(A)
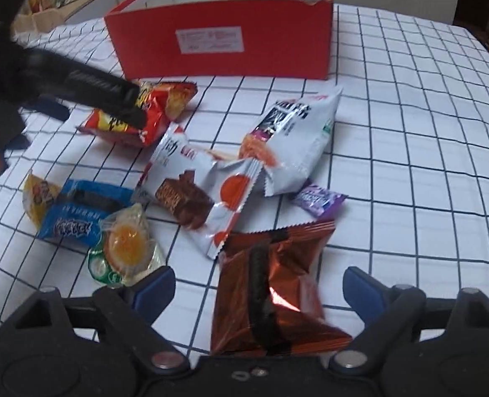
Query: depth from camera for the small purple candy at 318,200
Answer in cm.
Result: 23.5
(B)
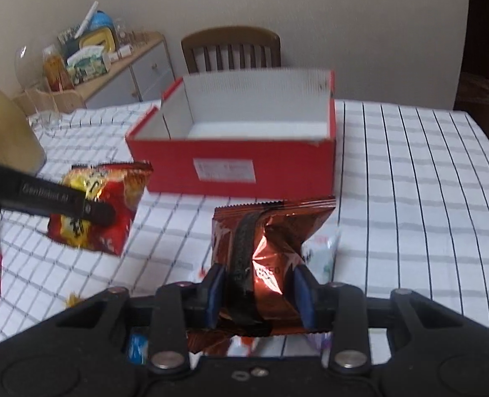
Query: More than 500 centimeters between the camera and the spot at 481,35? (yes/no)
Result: No.
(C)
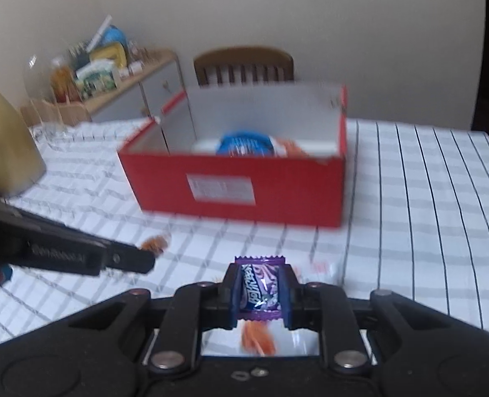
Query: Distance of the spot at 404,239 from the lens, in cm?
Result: 32.4
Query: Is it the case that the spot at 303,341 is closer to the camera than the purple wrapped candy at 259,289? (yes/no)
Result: No.
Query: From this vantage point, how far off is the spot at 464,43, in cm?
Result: 85.2
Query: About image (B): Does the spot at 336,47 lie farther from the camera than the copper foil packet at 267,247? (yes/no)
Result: Yes.
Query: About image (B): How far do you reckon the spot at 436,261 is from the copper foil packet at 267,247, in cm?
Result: 28.6
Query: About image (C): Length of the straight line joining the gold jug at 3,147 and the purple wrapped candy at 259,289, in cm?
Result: 65.6
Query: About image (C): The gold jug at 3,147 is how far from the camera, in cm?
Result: 50.3
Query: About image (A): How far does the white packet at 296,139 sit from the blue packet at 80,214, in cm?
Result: 19.3
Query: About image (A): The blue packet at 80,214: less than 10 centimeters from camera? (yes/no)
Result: No.
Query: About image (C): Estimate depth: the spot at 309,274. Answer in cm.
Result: 26.8
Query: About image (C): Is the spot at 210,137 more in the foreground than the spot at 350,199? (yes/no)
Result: No.
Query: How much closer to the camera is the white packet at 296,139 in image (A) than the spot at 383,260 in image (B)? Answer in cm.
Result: 7.3
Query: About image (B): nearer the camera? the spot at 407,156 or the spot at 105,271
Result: spot at 105,271
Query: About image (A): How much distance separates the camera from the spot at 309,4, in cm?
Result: 26.6
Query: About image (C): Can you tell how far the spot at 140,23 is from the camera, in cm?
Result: 116.1
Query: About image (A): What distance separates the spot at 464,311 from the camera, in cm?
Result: 6.6
